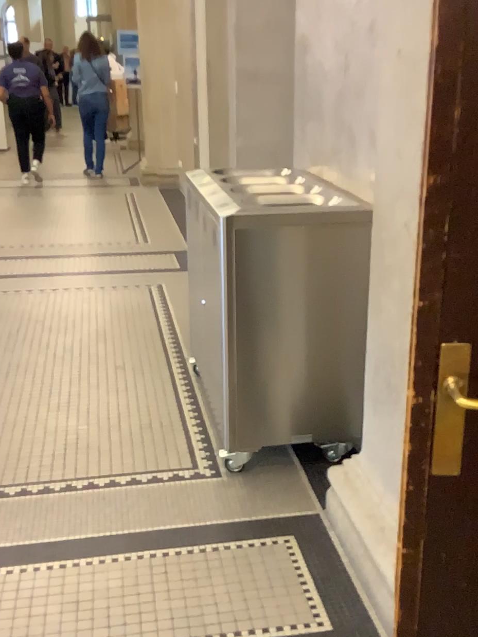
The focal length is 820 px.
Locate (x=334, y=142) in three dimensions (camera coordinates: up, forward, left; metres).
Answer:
(0.71, 3.35, -0.39)

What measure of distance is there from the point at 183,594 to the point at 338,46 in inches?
84.6

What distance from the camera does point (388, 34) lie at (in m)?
2.25

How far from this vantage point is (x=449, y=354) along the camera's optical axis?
4.18 feet

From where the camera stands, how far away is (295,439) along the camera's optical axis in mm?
3101

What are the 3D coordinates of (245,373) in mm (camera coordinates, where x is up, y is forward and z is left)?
(-201, 2954, -24)

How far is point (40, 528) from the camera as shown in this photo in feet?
9.07

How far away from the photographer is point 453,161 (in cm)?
120

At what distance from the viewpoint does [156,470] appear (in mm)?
3153

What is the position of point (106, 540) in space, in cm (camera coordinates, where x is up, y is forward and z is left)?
(-73, 269, 44)

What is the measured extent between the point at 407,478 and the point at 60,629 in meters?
1.34

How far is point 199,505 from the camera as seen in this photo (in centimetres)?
291

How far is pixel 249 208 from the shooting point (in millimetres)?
2854

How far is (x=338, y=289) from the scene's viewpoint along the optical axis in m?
2.90

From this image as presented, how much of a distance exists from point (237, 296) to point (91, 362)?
1654 mm

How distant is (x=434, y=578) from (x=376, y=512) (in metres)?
0.90
